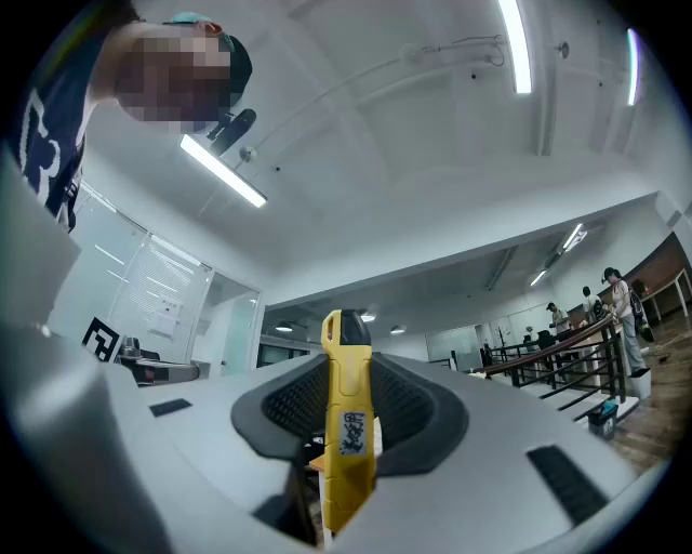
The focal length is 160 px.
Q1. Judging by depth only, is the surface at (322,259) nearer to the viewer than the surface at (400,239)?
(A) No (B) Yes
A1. A

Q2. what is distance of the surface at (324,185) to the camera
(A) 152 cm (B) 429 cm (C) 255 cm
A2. C

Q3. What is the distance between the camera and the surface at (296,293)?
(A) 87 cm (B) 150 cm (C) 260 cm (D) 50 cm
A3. C

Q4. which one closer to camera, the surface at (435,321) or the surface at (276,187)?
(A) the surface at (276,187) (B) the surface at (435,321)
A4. A

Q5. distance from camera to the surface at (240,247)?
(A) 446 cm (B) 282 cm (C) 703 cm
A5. B

